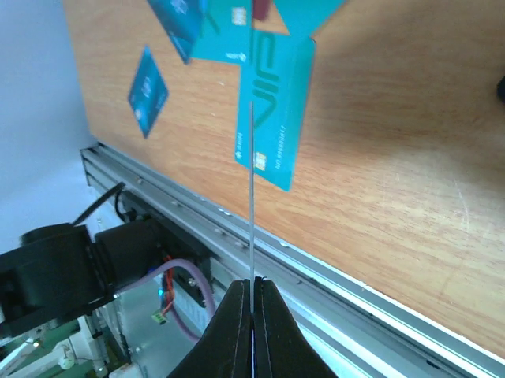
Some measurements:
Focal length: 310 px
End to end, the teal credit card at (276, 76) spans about 8.5 cm.
